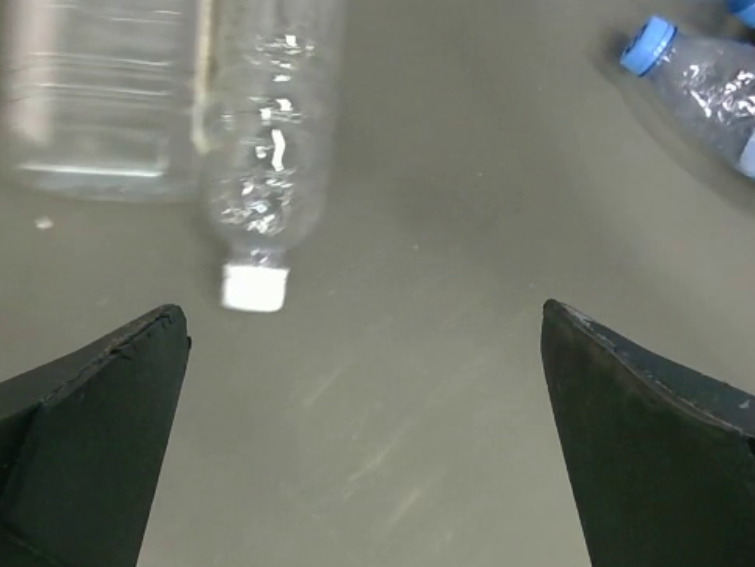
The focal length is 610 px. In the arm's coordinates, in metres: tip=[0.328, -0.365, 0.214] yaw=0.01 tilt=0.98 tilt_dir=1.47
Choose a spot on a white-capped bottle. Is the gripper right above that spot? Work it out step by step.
White-capped bottle: pixel (271, 114)
Going straight down, the gripper lands at: (311, 310)
Error right in the picture ≈ -0.023 m
Error up in the picture ≈ 0.095 m
Picture right, in the arm's axes = (cos(yaw), sin(yaw)) = (cos(0.01), sin(0.01)) = (1.000, 0.010)
Picture up, in the arm's axes = (-sin(yaw), cos(yaw)) = (-0.010, 1.000)
Move = error right × picture right + error up × picture up = -0.023 × (1.000, 0.010) + 0.095 × (-0.010, 1.000) = (-0.024, 0.095) m
Goal = tip + move = (0.328, -0.365) + (-0.024, 0.095) = (0.304, -0.270) m
Distance to move = √((-0.024)² + 0.095²) = 0.098 m
Lined up (within 0.02 m)? 0.098 ≥ 0.02, so no
